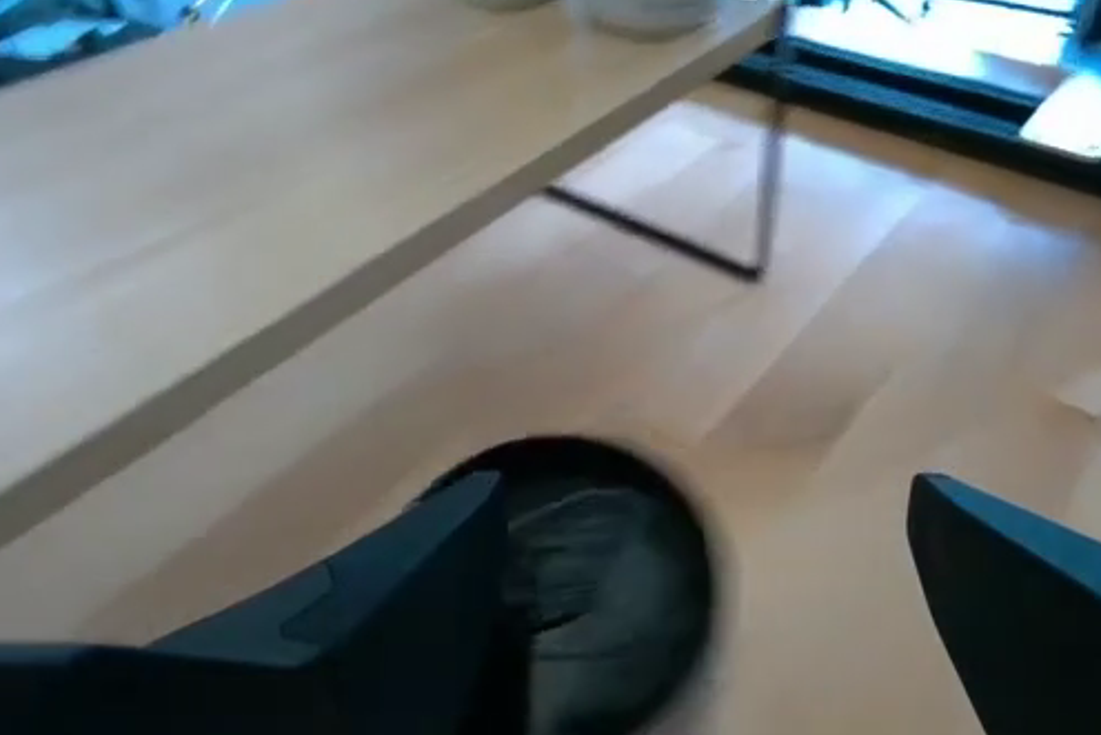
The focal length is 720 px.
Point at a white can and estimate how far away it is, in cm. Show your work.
Position in the image: (649, 3)
Edges: (587, 3), (715, 3)
Apparent span = 715 − 587 = 128 px
True span ≈ 4.9 cm
Distance = focal length × true span ÷ apparent span = 720 × 4.9 ÷ 128 = 27.6 cm
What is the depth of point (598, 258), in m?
0.419
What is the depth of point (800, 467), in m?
0.311
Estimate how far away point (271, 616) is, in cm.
6.4
